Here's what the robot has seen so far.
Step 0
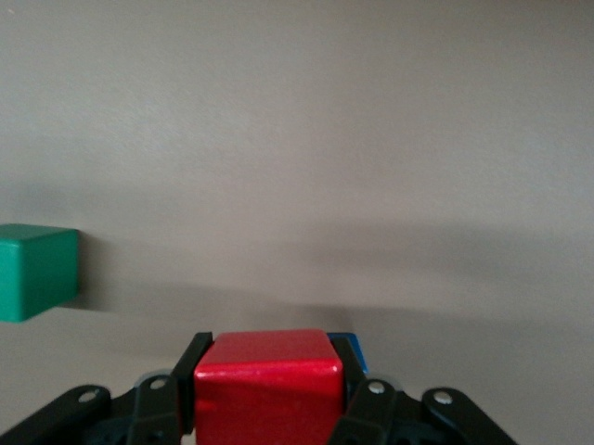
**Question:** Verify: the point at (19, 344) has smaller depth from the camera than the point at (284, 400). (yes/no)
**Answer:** no

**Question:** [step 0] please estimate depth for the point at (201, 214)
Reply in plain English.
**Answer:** It's 24.1 cm away.

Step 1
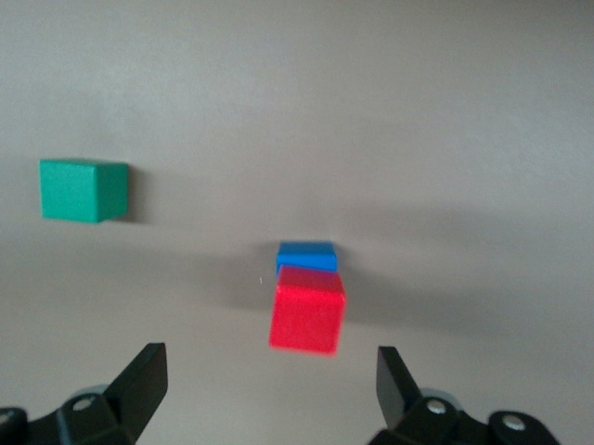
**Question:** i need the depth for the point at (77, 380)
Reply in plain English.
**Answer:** That's 38.2 cm.

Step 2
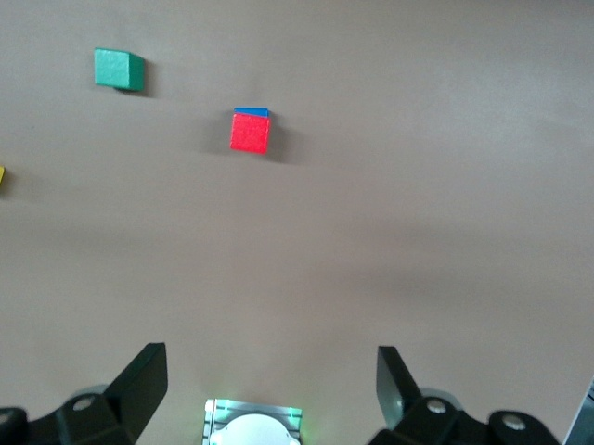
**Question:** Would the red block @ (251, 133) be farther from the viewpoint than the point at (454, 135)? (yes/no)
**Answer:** no

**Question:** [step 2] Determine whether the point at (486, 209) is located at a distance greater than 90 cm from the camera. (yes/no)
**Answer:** no

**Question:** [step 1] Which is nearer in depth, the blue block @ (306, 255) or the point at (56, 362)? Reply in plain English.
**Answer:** I'd say the blue block @ (306, 255).

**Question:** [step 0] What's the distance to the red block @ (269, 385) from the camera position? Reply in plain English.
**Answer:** The camera is 12.7 cm from the red block @ (269, 385).

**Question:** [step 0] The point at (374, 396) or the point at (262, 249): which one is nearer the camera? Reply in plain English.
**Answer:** The point at (374, 396).

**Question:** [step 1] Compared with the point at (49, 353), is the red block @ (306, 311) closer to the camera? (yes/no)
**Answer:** yes

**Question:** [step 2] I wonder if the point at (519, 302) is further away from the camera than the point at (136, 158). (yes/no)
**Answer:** yes

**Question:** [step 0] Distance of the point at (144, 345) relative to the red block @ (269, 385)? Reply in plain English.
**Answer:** About 16.4 cm, straight-line.

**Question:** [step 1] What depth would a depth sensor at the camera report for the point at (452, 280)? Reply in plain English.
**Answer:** The point at (452, 280) sits about 34.5 cm away.

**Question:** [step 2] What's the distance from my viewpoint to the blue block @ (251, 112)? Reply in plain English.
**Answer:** Its depth is about 52.3 cm.

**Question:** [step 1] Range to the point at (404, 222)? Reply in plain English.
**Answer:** About 33.6 cm.

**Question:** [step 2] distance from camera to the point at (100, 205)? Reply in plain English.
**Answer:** Close to 60.9 cm.

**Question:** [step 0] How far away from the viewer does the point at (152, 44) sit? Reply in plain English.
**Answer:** Its depth is about 23.0 cm.

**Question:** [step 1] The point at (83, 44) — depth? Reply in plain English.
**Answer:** Close to 31.3 cm.

